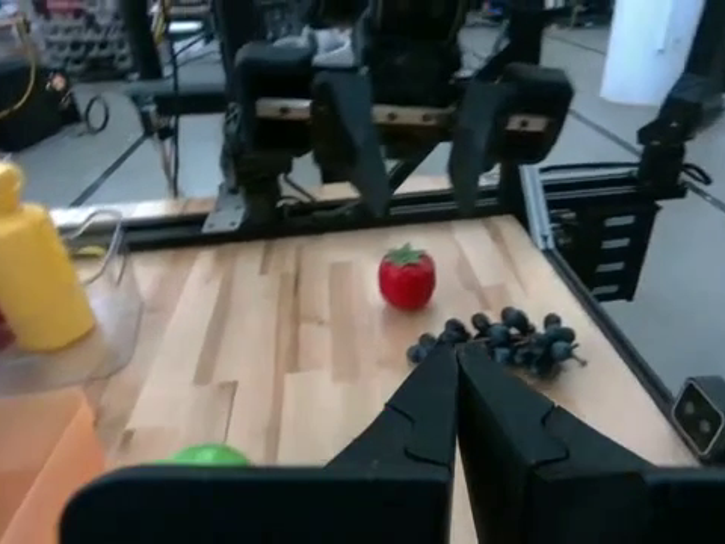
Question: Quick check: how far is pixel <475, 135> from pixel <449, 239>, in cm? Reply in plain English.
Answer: The distance separating pixel <475, 135> and pixel <449, 239> is roughly 42.1 centimeters.

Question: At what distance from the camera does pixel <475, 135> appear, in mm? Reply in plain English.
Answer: In camera coordinates, pixel <475, 135> has a depth of 252 millimeters.

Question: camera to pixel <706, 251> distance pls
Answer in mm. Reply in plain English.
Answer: Along the camera's viewing axis, pixel <706, 251> is 2202 millimeters out.

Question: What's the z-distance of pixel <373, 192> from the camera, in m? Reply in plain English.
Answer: Along the camera's viewing axis, pixel <373, 192> is 0.233 meters out.

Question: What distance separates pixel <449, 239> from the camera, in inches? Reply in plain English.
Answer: The camera is separated from pixel <449, 239> by 26.3 inches.

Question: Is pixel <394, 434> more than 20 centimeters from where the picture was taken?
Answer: Nope

